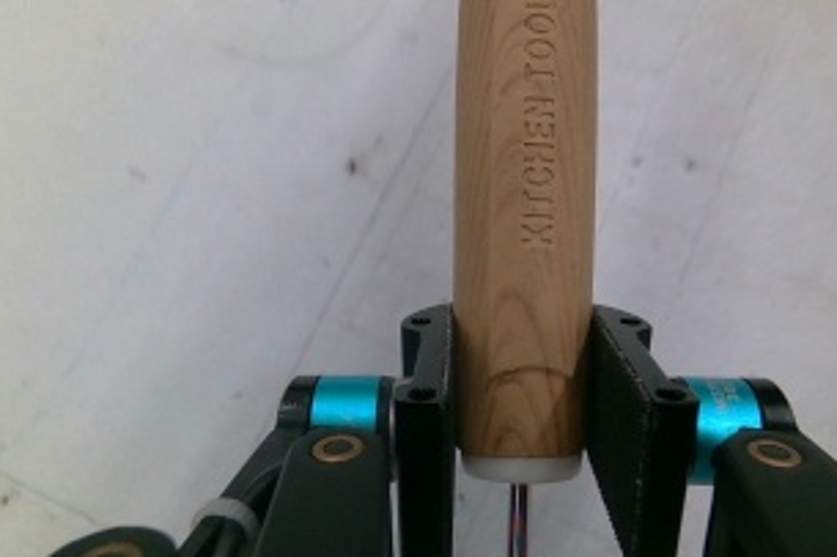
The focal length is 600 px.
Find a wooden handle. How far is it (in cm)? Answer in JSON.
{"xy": [525, 91], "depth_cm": 9.3}
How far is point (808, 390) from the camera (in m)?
0.143
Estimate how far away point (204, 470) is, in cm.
13.7
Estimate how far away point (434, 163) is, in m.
0.157
